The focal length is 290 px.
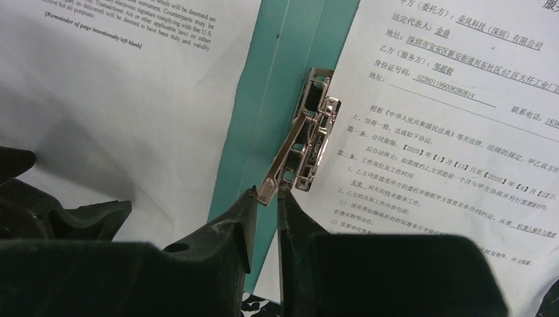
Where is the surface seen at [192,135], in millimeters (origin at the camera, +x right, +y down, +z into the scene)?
(-65, -20, 212)

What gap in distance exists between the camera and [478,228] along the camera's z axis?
0.217 metres

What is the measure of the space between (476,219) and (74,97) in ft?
1.041

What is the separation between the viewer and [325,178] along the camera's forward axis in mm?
212

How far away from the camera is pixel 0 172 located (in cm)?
21.4

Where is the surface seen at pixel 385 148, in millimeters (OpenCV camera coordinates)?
(74, -9, 199)

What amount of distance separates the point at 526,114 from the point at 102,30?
0.938 ft

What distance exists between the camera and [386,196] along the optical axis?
213 millimetres

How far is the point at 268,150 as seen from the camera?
21.0 centimetres

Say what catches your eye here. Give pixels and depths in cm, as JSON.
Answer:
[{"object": "raised metal clip lever", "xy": [293, 152], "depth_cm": 19.4}]

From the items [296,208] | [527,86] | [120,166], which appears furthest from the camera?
[120,166]

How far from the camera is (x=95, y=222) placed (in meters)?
0.195

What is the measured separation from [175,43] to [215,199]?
4.67 inches

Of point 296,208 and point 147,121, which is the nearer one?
point 296,208

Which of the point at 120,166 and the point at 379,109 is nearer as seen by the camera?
the point at 379,109

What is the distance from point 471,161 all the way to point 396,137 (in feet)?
0.186

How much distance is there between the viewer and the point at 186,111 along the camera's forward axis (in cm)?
20.6

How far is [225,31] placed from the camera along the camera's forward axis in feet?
0.600
